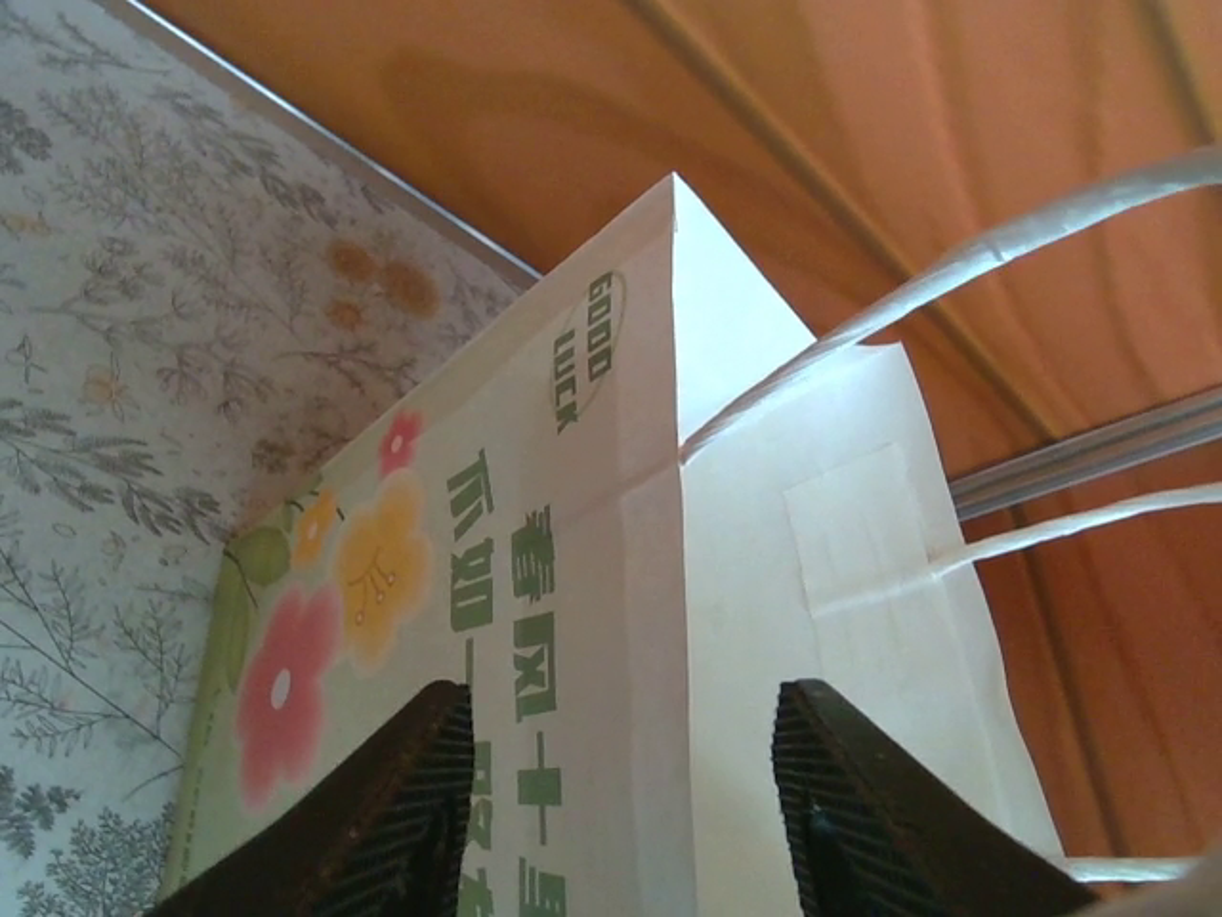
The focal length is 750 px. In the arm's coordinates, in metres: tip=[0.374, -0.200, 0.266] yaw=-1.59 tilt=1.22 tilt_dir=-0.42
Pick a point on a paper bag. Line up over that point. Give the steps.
Paper bag: pixel (524, 535)
Going straight down, the gripper lands at: (62, 852)
Error right in the picture ≈ 0.017 m
Error up in the picture ≈ 0.048 m
Picture right, in the arm's axes = (cos(yaw), sin(yaw)) = (cos(-1.59), sin(-1.59)) = (-0.019, -1.000)
Picture up, in the arm's axes = (-sin(yaw), cos(yaw)) = (1.000, -0.019)
Move = error right × picture right + error up × picture up = 0.017 × (-0.019, -1.000) + 0.048 × (1.000, -0.019) = (0.048, -0.018) m
New position = tip + move = (0.374, -0.200) + (0.048, -0.018) = (0.422, -0.218) m
Length of the move = √(0.048² + (-0.018)²) = 0.051 m
Already lined up (within 0.02 m)? 0.051 ≥ 0.02, so no
